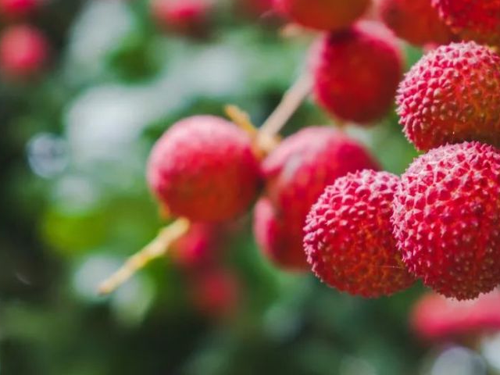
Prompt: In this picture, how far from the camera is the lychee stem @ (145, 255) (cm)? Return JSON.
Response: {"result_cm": 36.8}

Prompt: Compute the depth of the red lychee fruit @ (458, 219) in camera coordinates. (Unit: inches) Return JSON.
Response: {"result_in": 10.7}

